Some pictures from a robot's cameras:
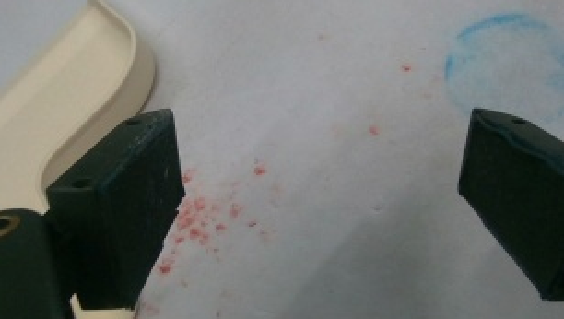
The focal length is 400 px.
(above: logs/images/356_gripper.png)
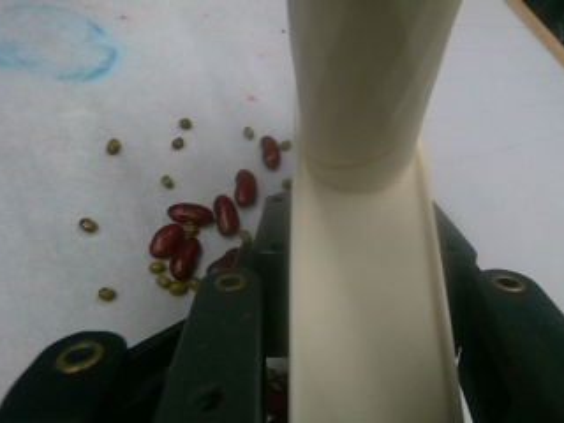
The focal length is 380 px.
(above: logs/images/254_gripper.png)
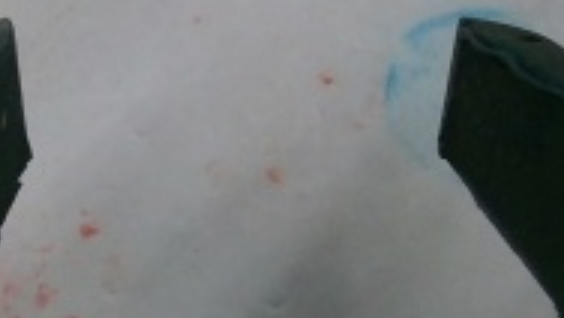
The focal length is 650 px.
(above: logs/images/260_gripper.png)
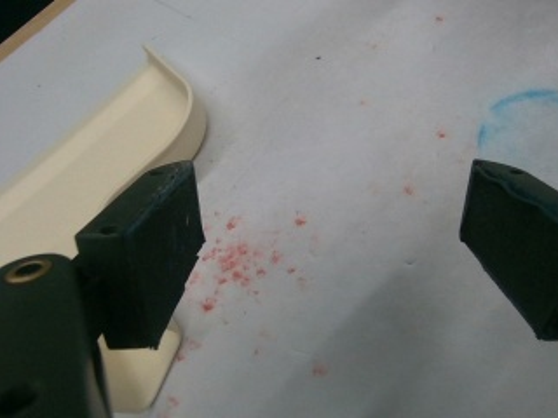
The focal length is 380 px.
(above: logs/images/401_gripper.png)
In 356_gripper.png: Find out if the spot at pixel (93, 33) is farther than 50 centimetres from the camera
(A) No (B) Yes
(A)
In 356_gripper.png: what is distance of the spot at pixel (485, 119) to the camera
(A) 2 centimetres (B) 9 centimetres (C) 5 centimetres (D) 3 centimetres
(B)
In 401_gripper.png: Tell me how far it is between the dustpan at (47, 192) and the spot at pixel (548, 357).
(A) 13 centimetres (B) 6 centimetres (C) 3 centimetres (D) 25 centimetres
(D)
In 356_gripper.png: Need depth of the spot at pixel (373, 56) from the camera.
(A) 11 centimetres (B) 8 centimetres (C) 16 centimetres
(C)
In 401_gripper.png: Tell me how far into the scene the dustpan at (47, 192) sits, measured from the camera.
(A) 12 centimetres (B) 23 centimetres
(B)
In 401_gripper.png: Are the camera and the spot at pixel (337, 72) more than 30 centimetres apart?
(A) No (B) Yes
(A)
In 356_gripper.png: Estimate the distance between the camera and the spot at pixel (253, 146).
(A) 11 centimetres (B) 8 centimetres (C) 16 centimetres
(C)
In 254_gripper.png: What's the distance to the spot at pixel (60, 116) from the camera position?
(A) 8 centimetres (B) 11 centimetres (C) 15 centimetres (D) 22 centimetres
(C)
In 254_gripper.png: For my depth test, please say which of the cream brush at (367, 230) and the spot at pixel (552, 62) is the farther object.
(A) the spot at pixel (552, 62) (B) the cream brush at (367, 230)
(A)
